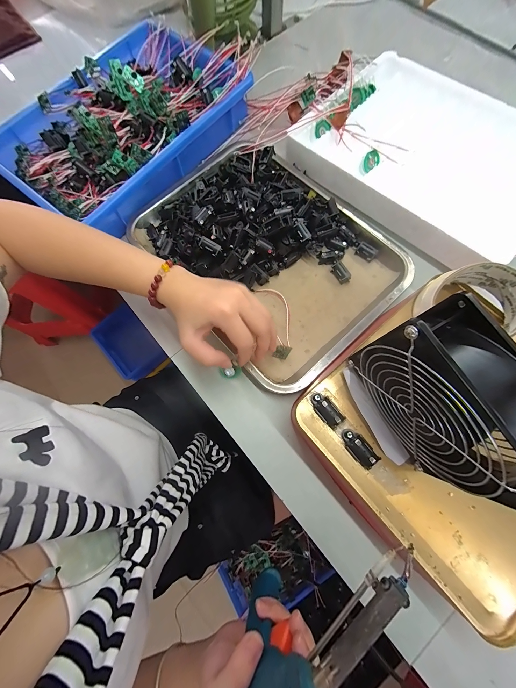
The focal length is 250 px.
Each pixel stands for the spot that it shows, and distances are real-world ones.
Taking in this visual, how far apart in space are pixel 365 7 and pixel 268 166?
492 millimetres

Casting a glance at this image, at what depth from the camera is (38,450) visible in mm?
199

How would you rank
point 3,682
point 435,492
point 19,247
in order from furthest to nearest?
1. point 19,247
2. point 435,492
3. point 3,682

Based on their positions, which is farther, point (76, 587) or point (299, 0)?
point (299, 0)

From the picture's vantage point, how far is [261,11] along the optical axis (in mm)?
478

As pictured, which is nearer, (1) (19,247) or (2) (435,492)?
(2) (435,492)

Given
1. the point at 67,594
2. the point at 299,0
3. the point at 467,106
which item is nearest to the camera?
the point at 67,594

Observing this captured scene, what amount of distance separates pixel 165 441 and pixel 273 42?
0.79 meters

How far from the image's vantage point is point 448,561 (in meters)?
0.20

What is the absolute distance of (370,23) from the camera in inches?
19.44

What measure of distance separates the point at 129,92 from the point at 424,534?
25.96 inches

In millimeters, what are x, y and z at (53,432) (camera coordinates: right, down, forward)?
(-176, 76, 212)

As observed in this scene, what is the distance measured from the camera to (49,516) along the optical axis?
0.569 ft

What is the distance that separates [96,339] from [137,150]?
722mm

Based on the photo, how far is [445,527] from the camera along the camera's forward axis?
8.38 inches

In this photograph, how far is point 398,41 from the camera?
1.548 ft

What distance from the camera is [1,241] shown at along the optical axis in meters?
0.25

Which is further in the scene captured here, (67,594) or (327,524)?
(327,524)

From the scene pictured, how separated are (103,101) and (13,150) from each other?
0.15 m

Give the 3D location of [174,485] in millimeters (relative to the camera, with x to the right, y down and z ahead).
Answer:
(-95, 161, 282)

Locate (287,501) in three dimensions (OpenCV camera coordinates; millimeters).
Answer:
(33, 176, 276)

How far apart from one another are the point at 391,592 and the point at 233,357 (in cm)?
23.3

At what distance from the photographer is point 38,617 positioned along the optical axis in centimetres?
16.9
